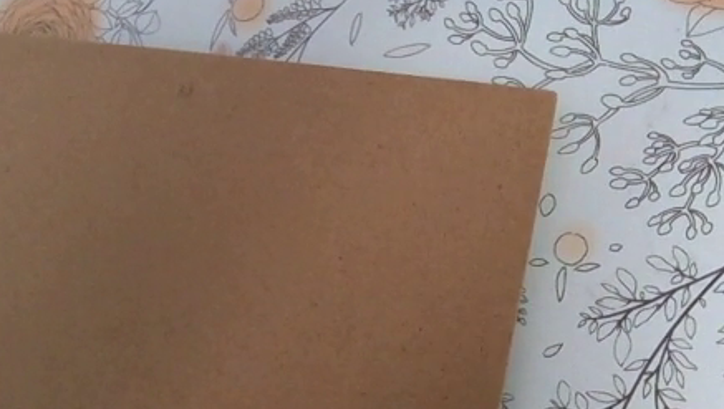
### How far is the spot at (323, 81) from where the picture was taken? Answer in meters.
It's 0.225 meters away.

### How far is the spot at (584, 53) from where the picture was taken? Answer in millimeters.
203 millimeters.

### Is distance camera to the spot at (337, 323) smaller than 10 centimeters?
no

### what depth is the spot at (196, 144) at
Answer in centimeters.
About 23.3 centimeters.

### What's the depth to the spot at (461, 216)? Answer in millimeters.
199 millimeters from the camera.

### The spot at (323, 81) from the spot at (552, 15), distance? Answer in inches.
Somewhere around 2.8 inches.

